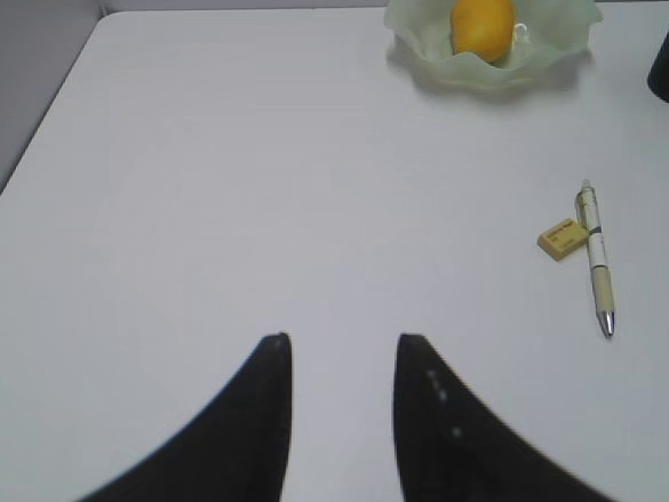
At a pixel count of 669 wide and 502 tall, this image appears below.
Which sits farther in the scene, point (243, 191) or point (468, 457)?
point (243, 191)

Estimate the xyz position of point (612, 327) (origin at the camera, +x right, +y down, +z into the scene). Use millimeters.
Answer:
(187, 51, 387)

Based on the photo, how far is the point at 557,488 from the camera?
0.069 m

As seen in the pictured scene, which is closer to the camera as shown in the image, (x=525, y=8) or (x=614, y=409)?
(x=614, y=409)

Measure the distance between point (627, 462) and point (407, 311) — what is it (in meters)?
0.157

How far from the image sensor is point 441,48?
61.1cm

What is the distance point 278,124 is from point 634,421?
1.241 ft

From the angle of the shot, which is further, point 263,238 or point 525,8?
point 525,8

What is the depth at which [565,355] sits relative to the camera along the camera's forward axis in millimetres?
380

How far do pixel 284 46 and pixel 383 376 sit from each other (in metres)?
0.413

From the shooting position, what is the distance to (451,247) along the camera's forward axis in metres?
0.440

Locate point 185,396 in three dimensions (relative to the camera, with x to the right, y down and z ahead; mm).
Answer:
(-96, 94, 369)

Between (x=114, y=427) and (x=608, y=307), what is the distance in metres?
0.335

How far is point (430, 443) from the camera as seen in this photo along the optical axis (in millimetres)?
86

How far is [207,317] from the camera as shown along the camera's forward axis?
40.6 cm

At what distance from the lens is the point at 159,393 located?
14.60 inches

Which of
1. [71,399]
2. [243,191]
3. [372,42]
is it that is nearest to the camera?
[71,399]

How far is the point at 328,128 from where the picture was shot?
535mm

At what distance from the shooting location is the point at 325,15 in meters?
0.666

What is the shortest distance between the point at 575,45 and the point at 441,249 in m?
0.262

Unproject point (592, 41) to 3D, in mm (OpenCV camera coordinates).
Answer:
(282, -228, 612)

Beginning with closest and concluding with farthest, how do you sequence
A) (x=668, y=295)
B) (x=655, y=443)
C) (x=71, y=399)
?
(x=655, y=443), (x=71, y=399), (x=668, y=295)

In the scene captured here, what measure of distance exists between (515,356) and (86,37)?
578 mm
